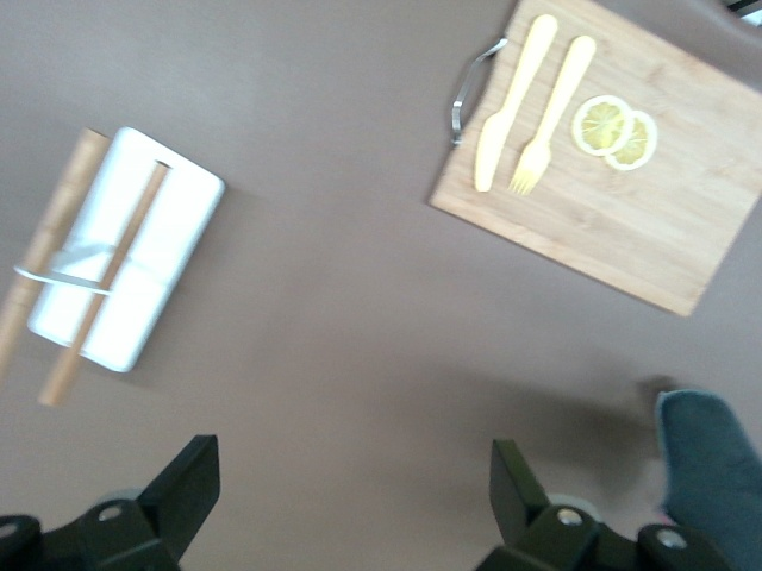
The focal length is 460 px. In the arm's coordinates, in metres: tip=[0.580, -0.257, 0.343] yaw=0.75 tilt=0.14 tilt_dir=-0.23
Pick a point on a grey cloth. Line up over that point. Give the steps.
Grey cloth: pixel (712, 499)
Spot straight below the gripper: (349, 283)
Gap right in the image: about 0.318 m
Gap up in the image: about -0.179 m
Image right, in the arm's axes = (cos(yaw), sin(yaw)) = (cos(0.75), sin(0.75)) = (0.732, 0.682)
Image up, in the arm's axes = (-sin(yaw), cos(yaw)) = (-0.682, 0.732)
Move = gap right * image right + gap up * image up = 0.318 * (0.732, 0.682) + (-0.179) * (-0.682, 0.732) = (0.355, 0.086) m
Goal = tip + move = (0.580, -0.257) + (0.355, 0.086) = (0.935, -0.171) m
Distance to move = sqrt(0.355^2 + 0.086^2) = 0.365 m
Lined up already (within 0.02 m)? 0.365 >= 0.02, so no
